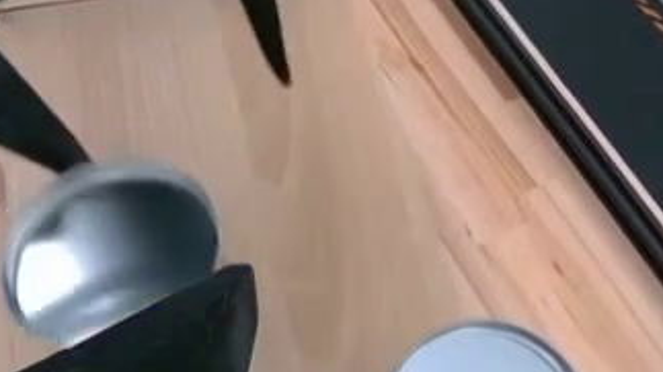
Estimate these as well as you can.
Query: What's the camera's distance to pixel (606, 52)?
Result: About 63.6 inches
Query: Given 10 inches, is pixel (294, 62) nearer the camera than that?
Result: No
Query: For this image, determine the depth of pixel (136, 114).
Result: About 14.3 inches
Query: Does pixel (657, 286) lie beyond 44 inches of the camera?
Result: No
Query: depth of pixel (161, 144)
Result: About 14.0 inches
